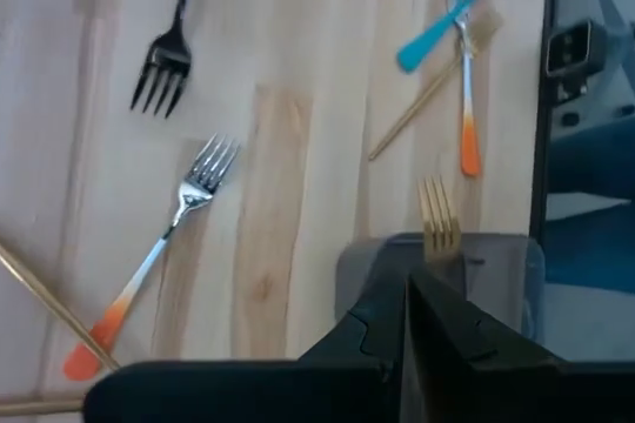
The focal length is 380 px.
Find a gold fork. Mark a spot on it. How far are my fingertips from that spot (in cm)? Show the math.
Where the fingertips would meet: at (406, 281), depth ≈ 11.0 cm
Gold fork: at (436, 217), depth ≈ 23.5 cm
Forward = object depth - fingertip depth = 23.5 - 11.0 = 12.5 cm
Right of the fingertips ≈ 3.0 cm
Down from the fingertips ≈ -1.7 cm
Distance = sqrt(forward^2 + right^2 + down^2) = sqrt(12.5^2 + 3.0^2 + (-1.7)^2) = 13.0 cm
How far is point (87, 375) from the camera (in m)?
0.228
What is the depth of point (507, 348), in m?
0.061
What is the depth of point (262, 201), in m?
0.273
